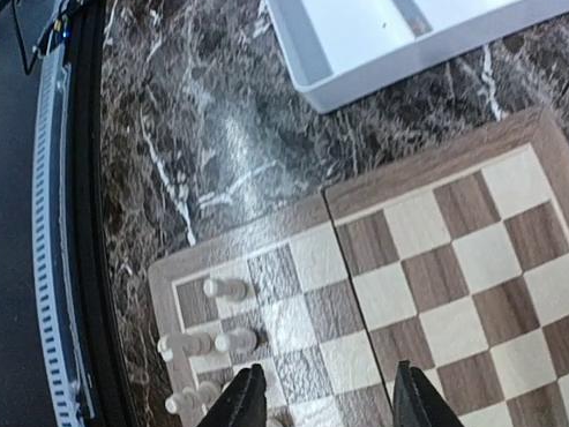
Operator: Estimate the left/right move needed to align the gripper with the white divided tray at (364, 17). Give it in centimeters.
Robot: Best guess: 2.6 cm to the right.
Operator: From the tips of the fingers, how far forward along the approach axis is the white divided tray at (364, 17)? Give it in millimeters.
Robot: Still 250 mm.
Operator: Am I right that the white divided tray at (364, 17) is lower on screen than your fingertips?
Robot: No.
